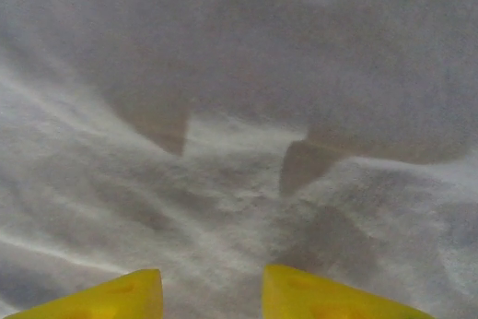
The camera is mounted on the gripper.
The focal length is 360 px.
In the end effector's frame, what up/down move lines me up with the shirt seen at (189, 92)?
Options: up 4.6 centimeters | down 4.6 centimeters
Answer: up 4.6 centimeters
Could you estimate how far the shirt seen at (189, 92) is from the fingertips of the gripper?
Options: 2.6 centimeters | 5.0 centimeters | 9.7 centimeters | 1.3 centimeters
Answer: 5.0 centimeters
